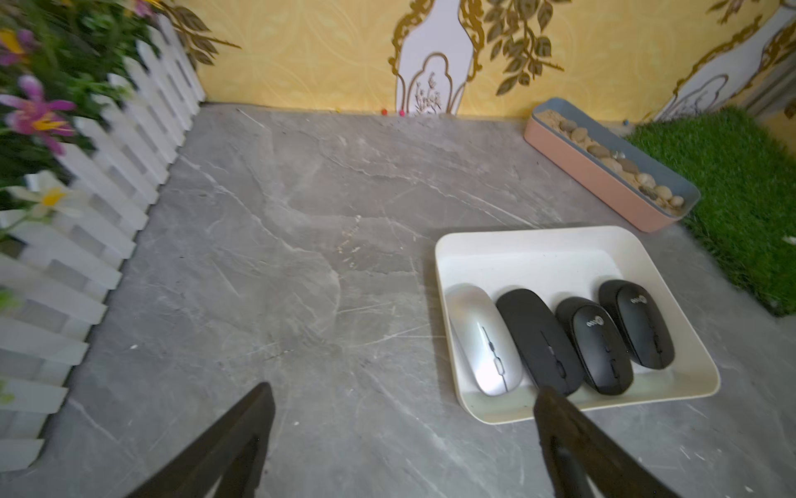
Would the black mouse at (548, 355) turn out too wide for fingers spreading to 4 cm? yes
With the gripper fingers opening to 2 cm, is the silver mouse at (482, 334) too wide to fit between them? yes
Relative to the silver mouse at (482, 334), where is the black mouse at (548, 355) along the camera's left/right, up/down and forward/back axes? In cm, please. right: 6.9 cm, down: 1.9 cm, back: 0.5 cm
